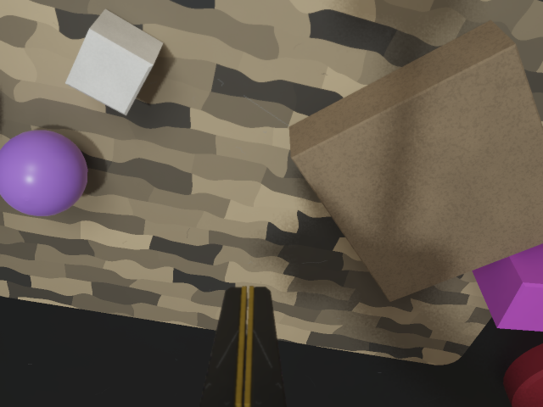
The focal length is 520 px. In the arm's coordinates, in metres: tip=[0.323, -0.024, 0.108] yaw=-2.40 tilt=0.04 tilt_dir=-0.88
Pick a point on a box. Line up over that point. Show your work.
Box: at (432, 164)
Where the gripper would land: (256, 95)
Error right in the picture ≈ 0.082 m
Error up in the picture ≈ -0.021 m
Picture right, in the arm's axes = (cos(yaw), sin(yaw)) = (cos(-2.40), sin(-2.40)) = (-0.737, -0.675)
Picture up, in the arm's axes = (-sin(yaw), cos(yaw)) = (0.675, -0.737)
Move = error right * picture right + error up * picture up = 0.082 * (-0.737, -0.675) + (-0.021) * (0.675, -0.737) = (-0.075, -0.040) m
Goal = tip + move = (0.323, -0.024) + (-0.075, -0.040) = (0.248, -0.064) m
Length of the move = sqrt((-0.075)^2 + (-0.040)^2) = 0.085 m
Lined up to begin with (within 0.02 m)? 0.085 >= 0.02, so no
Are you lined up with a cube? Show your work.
Cube: at (114, 62)
Where the gripper would land: (256, 95)
Error right in the picture ≈ -0.058 m
Error up in the picture ≈ 0.029 m
Picture right, in the arm's axes = (cos(yaw), sin(yaw)) = (cos(-2.40), sin(-2.40)) = (-0.737, -0.675)
Picture up, in the arm's axes = (-sin(yaw), cos(yaw)) = (0.675, -0.737)
Move = error right * picture right + error up * picture up = -0.058 * (-0.737, -0.675) + 0.029 * (0.675, -0.737) = (0.062, 0.018) m
Goal = tip + move = (0.323, -0.024) + (0.062, 0.018) = (0.385, -0.006) m
Length of the move = sqrt(0.062^2 + 0.018^2) = 0.065 m
Lined up (within 0.02 m)? 0.065 >= 0.02, so no
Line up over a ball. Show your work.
Ball: at (41, 173)
Where the gripper would land: (256, 95)
Error right in the picture ≈ -0.099 m
Error up in the picture ≈ -0.021 m
Picture right, in the arm's axes = (cos(yaw), sin(yaw)) = (cos(-2.40), sin(-2.40)) = (-0.737, -0.675)
Picture up, in the arm's axes = (-sin(yaw), cos(yaw)) = (0.675, -0.737)
Move = error right * picture right + error up * picture up = -0.099 * (-0.737, -0.675) + (-0.021) * (0.675, -0.737) = (0.059, 0.082) m
Goal = tip + move = (0.323, -0.024) + (0.059, 0.082) = (0.382, 0.058) m
Length of the move = sqrt(0.059^2 + 0.082^2) = 0.101 m
Lined up to begin with (within 0.02 m)? 0.101 >= 0.02, so no
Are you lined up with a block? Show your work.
Block: at (514, 290)
Where the gripper would land: (256, 95)
Error right in the picture ≈ 0.134 m
Error up in the picture ≈ -0.090 m
Picture right, in the arm's axes = (cos(yaw), sin(yaw)) = (cos(-2.40), sin(-2.40)) = (-0.737, -0.675)
Picture up, in the arm's axes = (-sin(yaw), cos(yaw)) = (0.675, -0.737)
Move = error right * picture right + error up * picture up = 0.134 * (-0.737, -0.675) + (-0.090) * (0.675, -0.737) = (-0.160, -0.024) m
Goal = tip + move = (0.323, -0.024) + (-0.160, -0.024) = (0.163, -0.048) m
Length of the move = sqrt((-0.160)^2 + (-0.024)^2) = 0.162 m
Lined up (within 0.02 m)? 0.162 >= 0.02, so no
